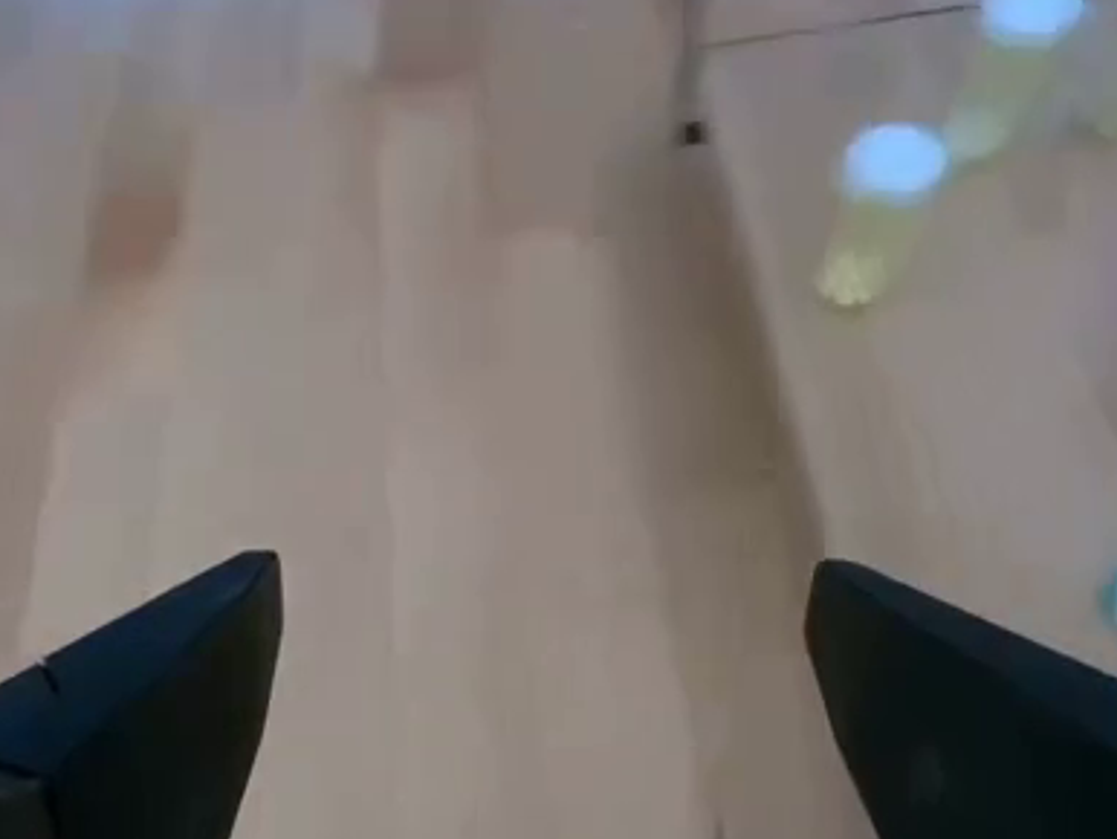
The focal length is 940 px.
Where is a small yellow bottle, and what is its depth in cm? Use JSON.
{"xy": [895, 163], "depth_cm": 26.7}
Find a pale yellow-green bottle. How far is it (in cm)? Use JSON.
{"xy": [1028, 4], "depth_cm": 28.8}
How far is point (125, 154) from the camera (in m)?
0.464
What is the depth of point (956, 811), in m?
0.079
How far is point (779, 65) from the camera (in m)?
0.374
